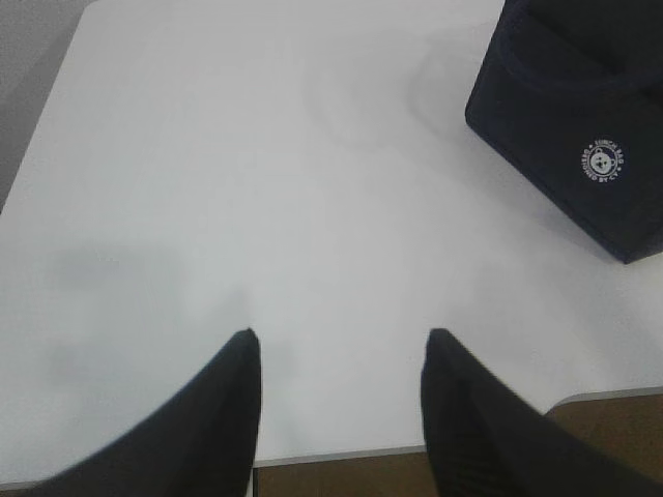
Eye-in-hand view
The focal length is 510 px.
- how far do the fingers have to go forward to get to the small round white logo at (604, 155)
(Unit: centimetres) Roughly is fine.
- About 28 centimetres.
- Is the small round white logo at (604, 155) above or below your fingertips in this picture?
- Above.
